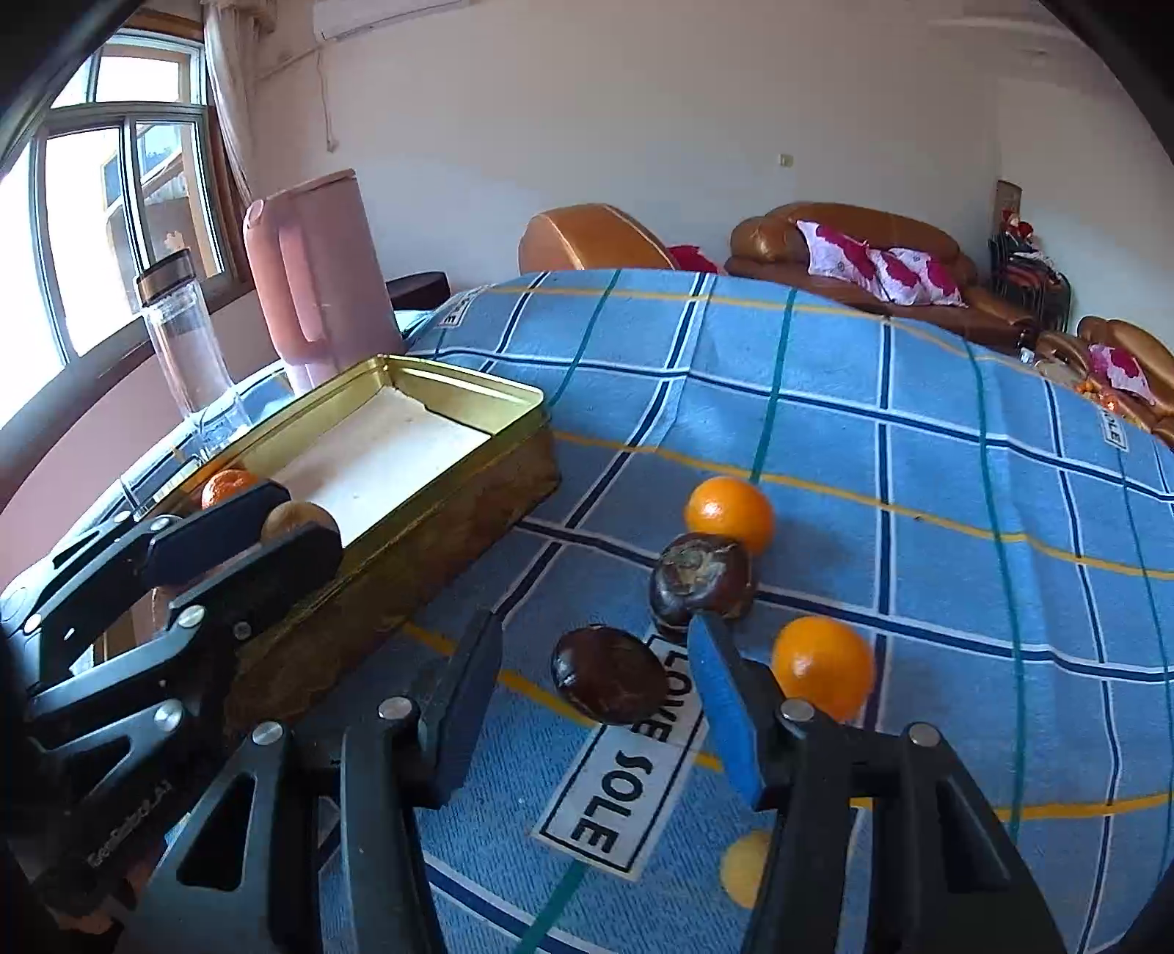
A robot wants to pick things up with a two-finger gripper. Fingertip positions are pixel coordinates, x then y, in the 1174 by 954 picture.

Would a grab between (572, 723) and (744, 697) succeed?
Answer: No

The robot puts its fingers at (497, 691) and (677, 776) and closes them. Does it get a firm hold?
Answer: No

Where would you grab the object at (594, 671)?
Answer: [[529, 698], [696, 674]]

